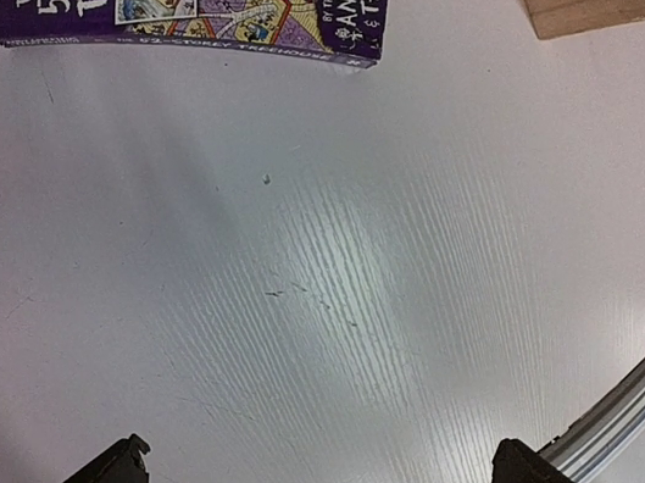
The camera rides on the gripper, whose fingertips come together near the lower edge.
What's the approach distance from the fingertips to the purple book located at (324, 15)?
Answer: Roughly 15.1 cm ahead of the tips.
